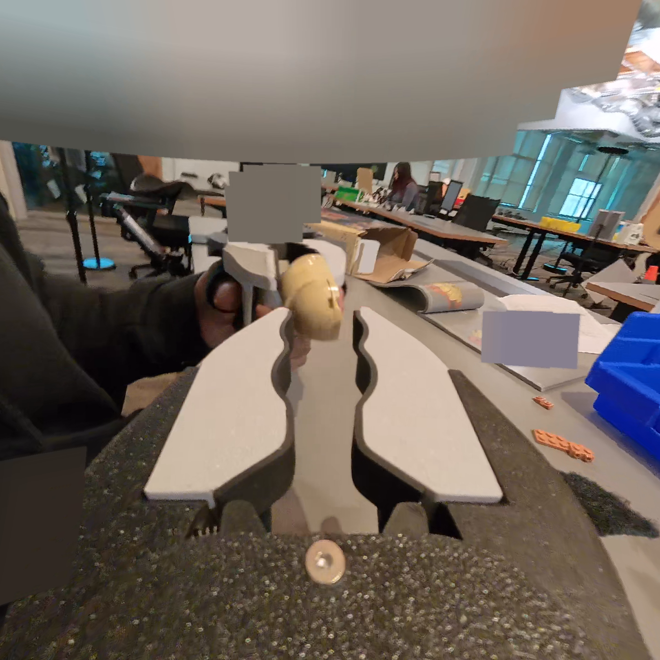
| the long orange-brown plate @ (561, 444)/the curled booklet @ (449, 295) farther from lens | curled booklet |
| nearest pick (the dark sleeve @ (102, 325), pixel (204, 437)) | pixel (204, 437) |
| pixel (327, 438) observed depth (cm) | 24 |
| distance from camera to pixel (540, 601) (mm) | 46 |
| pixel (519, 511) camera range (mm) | 61 |
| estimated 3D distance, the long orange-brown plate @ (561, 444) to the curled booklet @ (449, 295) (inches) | 11 |
